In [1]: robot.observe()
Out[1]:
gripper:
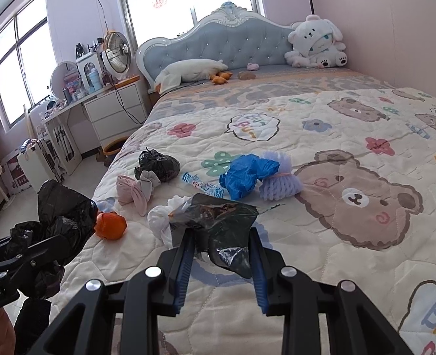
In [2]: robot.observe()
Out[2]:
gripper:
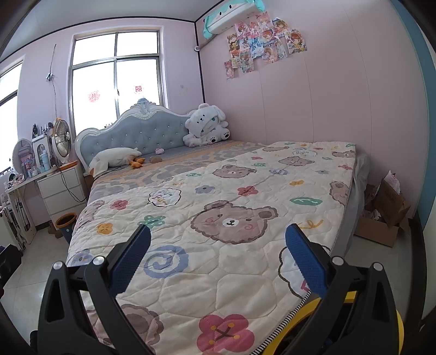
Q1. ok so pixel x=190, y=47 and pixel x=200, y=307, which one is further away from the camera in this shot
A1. pixel x=190, y=47

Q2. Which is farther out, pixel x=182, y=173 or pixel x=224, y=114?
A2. pixel x=224, y=114

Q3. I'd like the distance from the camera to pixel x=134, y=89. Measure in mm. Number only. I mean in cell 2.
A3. 2051

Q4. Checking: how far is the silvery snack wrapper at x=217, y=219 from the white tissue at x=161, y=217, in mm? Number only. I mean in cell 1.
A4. 136

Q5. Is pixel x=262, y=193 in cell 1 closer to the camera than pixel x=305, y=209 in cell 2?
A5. Yes.

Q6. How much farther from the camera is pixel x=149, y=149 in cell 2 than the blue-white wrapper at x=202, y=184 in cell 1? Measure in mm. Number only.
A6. 1754

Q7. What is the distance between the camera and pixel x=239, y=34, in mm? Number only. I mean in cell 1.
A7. 1676

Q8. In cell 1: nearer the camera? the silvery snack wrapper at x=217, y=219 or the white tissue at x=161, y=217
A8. silvery snack wrapper

